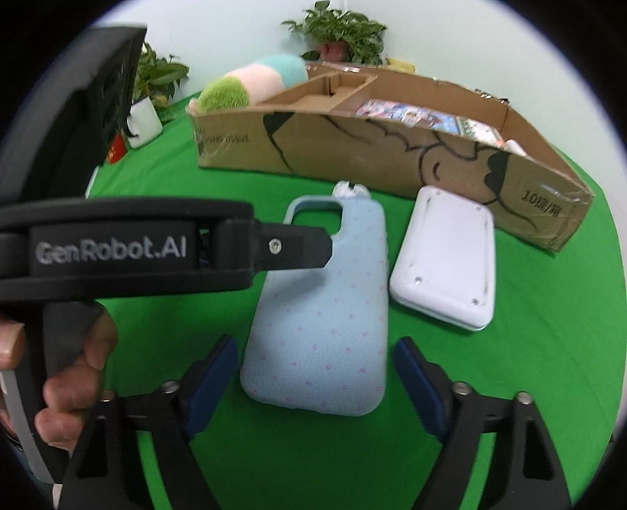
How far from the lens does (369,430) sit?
0.104m

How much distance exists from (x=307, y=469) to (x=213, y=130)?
288 millimetres

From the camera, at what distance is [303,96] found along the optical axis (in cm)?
25.1

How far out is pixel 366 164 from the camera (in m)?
0.181

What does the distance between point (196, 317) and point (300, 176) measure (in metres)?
0.159

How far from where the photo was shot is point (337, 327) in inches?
4.84

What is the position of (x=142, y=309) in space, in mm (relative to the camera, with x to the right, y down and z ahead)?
(-136, 30, 152)

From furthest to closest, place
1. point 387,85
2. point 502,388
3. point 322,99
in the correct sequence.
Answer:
1. point 387,85
2. point 322,99
3. point 502,388

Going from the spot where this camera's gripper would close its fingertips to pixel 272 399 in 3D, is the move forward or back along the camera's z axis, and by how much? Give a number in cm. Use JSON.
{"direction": "back", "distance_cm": 2.4}

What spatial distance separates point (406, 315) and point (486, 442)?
10.0 cm

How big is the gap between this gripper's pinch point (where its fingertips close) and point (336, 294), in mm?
27

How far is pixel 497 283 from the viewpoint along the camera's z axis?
145mm

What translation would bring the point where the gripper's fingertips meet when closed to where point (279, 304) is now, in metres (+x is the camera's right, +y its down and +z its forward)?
(-0.021, -0.018, 0.003)

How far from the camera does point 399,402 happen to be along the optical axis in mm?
111

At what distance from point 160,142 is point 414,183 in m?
0.517

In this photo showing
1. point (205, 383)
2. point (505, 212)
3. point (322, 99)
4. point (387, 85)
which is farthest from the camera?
point (387, 85)

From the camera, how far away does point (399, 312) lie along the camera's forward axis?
0.140 m

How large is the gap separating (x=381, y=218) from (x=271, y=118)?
12.6cm

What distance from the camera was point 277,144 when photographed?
19.4cm

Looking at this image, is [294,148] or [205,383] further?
[294,148]

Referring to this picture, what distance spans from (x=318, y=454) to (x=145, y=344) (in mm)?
136

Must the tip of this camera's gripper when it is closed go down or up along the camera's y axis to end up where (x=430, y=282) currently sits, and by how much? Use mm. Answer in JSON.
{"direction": "up", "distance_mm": 30}

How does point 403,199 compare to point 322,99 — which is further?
point 322,99

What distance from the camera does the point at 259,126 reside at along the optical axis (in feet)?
0.601

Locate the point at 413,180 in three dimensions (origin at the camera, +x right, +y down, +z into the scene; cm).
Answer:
(8.0, -7.4, 17.5)

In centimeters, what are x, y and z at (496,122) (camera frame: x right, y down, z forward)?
(35.8, -29.4, 30.4)

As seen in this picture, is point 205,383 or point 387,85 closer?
point 205,383
